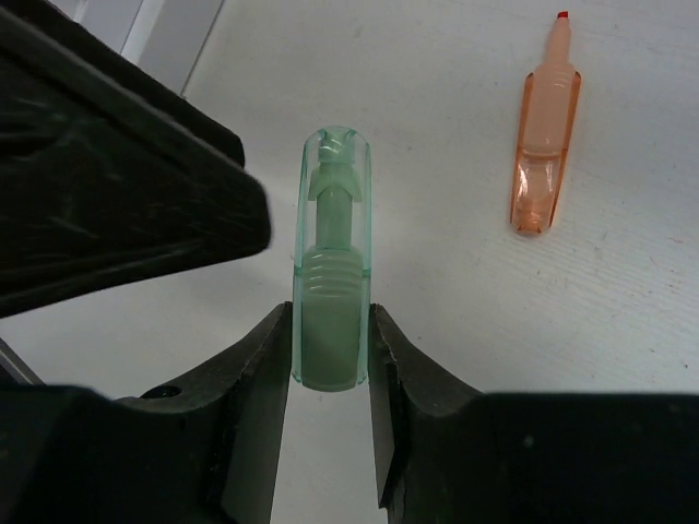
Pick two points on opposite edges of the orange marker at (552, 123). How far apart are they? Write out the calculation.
True size ≈ 2.4 cm
Endpoints: (521, 117), (571, 127)
Apparent size = √((571 − 521)² + (127 − 117)²) = 51 px
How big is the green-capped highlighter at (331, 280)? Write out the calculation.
True size ≈ 8.4 cm
Endpoints: (328, 391), (336, 127)
Apparent size = √((336 − 328)² + (391 − 127)²) = 264 px
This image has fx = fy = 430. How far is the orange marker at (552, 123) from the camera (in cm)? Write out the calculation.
Depth = focal length × true size ÷ apparent size = 430 × 2.4 ÷ 51 = 20.2 cm
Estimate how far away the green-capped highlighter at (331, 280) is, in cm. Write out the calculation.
Depth = focal length × true size ÷ apparent size = 430 × 8.4 ÷ 264 = 13.7 cm
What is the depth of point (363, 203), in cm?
13.0
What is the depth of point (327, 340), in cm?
13.7
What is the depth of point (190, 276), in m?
0.31
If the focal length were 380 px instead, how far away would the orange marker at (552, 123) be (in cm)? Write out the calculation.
Depth = focal length × true size ÷ apparent size = 380 × 2.4 ÷ 51 = 17.9 cm
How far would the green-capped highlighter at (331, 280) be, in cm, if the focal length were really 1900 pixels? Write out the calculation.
Depth = focal length × true size ÷ apparent size = 1900 × 8.4 ÷ 264 = 60.5 cm
